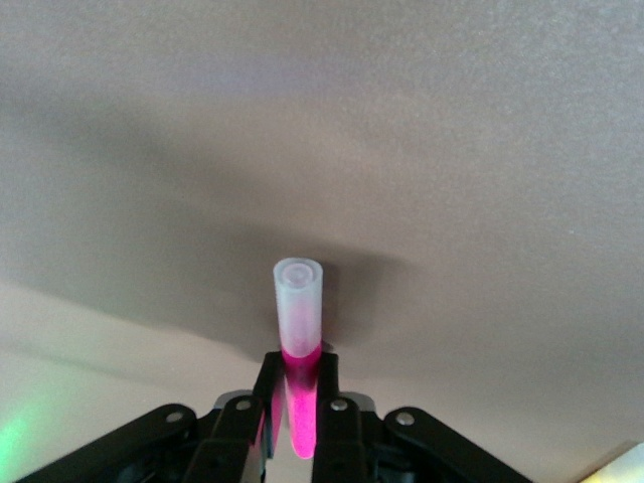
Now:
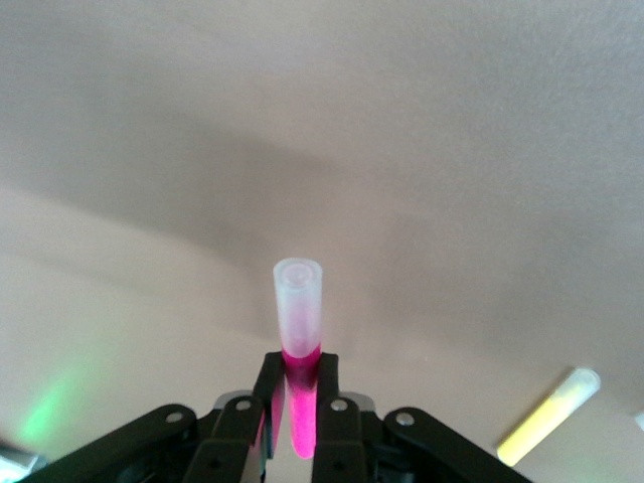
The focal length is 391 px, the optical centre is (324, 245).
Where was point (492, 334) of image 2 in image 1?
[519, 407]
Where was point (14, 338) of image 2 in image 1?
out of view
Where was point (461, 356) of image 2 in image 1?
[475, 431]
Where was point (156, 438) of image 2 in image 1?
on the gripper
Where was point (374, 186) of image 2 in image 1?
[332, 211]
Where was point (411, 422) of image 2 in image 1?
on the gripper
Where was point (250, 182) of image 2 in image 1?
[138, 207]
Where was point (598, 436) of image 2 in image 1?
out of view
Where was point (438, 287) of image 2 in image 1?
[440, 350]
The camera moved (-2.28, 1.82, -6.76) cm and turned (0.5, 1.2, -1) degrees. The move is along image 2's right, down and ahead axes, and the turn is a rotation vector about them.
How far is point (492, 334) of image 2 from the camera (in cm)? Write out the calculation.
In image 1: (519, 407)
Lens distortion: small
Without the rotation = (519, 407) rotated by (-0.5, -1.2, 1) degrees = (507, 413)
Disparity in y = 413 − 334 = 79 px
Pixels from centre = 413 − 245 = 168 px
Depth = (focal length × move down − pixels from centre × move ahead) ÷ disparity = (391 × 1.82 − 168 × (-6.76)) ÷ 79 = (711.62 − (-1135.68)) ÷ 79 = 1847.3 ÷ 79 = 23.4 cm
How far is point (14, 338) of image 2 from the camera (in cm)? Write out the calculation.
In image 1: out of view, so can't triangulate
Estimated depth ≈ 28.8 cm
